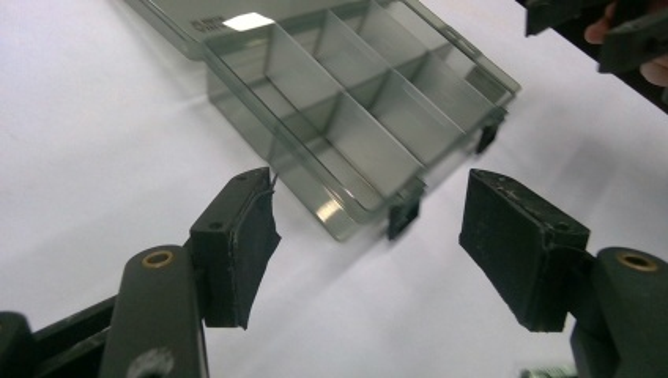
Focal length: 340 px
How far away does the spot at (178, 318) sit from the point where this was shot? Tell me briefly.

Roughly 5.3 cm.

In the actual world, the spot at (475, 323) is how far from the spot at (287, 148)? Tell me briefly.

~14.3 cm

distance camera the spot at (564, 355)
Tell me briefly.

Looks like 20.0 cm.

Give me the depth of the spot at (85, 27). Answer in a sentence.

It's roughly 21.7 cm from the lens.

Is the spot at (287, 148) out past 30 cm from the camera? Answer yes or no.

No.

